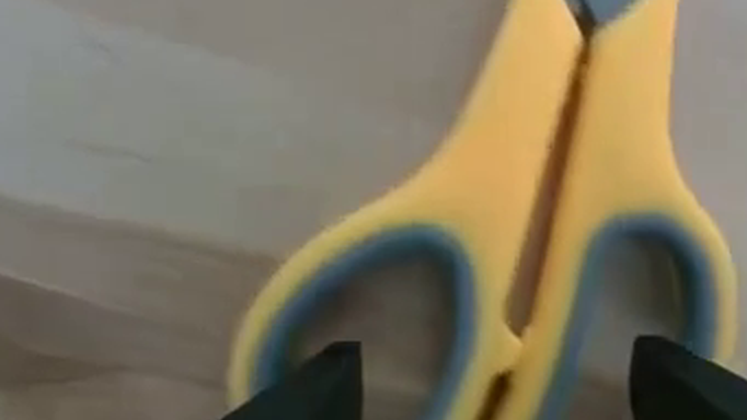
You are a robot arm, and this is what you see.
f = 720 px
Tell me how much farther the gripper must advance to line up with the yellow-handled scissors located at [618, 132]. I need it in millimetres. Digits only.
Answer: 15
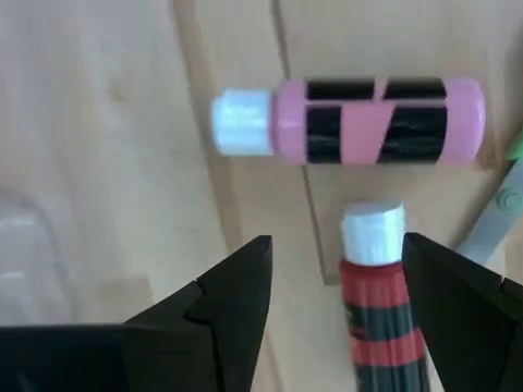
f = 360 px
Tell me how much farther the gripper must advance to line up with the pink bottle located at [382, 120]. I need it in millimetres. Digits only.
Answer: 33
